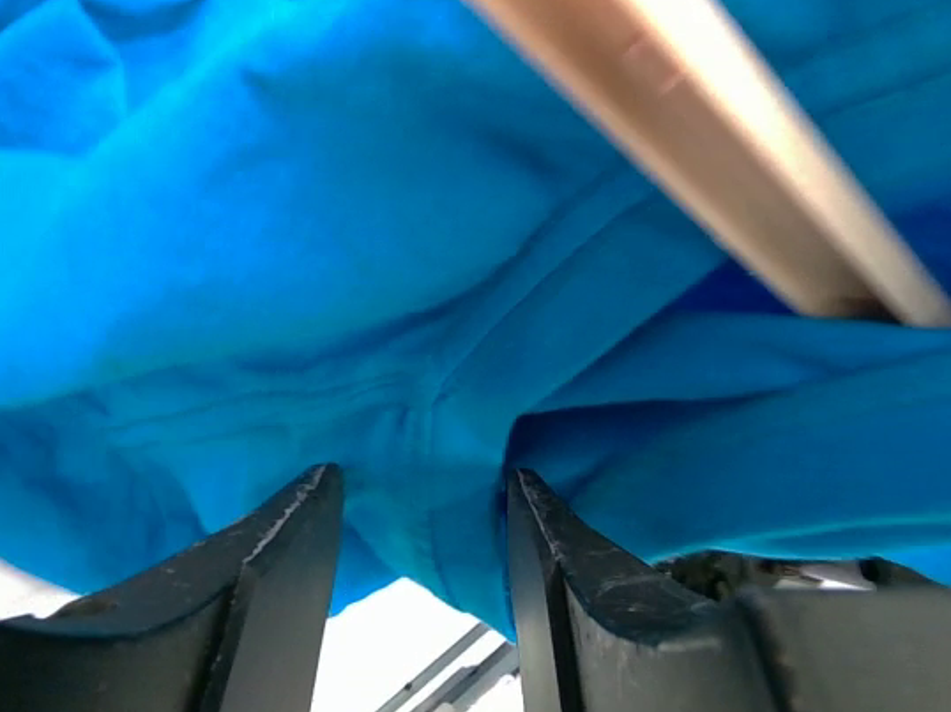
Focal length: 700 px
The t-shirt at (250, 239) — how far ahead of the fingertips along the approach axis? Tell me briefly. Approximately 3.0 cm.
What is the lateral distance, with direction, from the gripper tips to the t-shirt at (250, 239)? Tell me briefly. Around 3.4 cm left.
